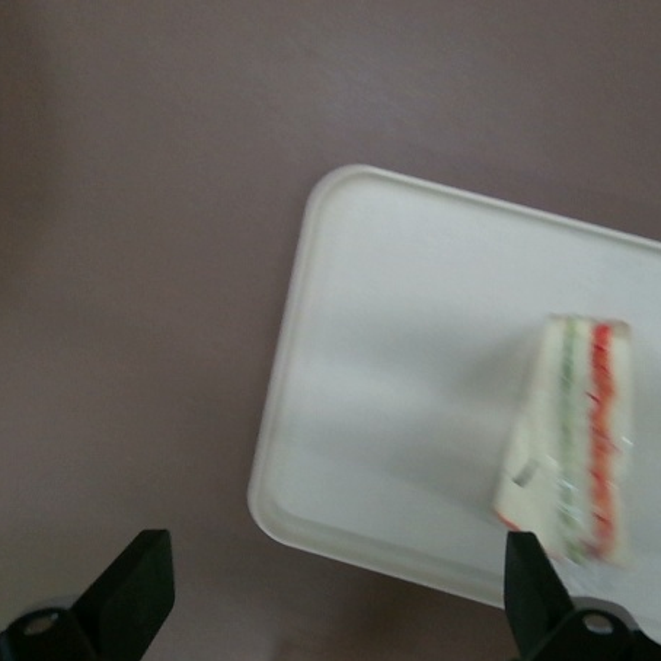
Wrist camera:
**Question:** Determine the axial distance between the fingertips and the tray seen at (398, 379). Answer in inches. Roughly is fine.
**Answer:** Around 9 inches forward.

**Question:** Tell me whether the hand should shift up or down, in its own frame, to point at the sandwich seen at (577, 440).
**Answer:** Move the gripper down.

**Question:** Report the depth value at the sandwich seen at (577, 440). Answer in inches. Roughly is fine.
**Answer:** The depth is 13 inches.

